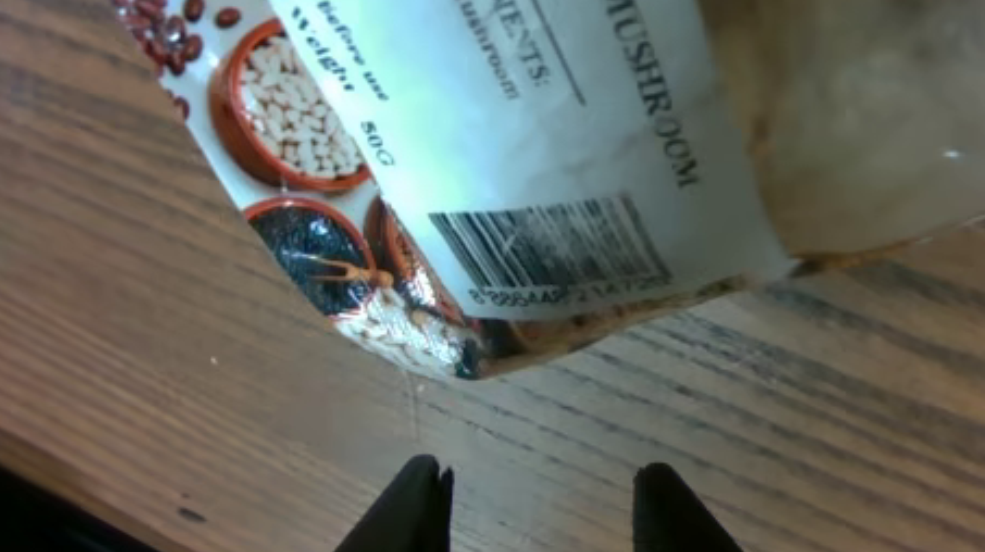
**Question:** For the fingertips to meet the barcode, what sideways, vertical and forward/back shift is required? (Unit: cm) A rough figure will do.
**Answer:** 0 cm right, 4 cm up, 1 cm back

